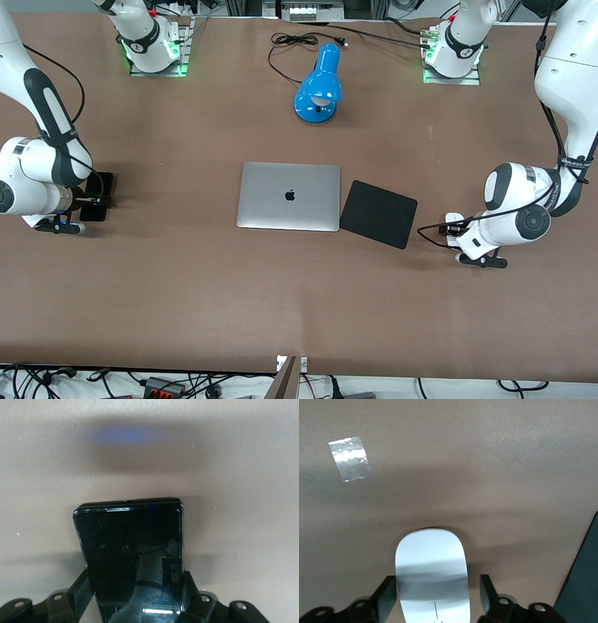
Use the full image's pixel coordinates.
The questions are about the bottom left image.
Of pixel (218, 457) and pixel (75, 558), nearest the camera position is pixel (218, 457).
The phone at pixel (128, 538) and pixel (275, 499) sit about 10.2 centimeters from each other.
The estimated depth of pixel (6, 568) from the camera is 14.3 centimeters.
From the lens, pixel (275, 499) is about 12.1 centimeters away.
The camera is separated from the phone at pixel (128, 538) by 11.9 centimeters.
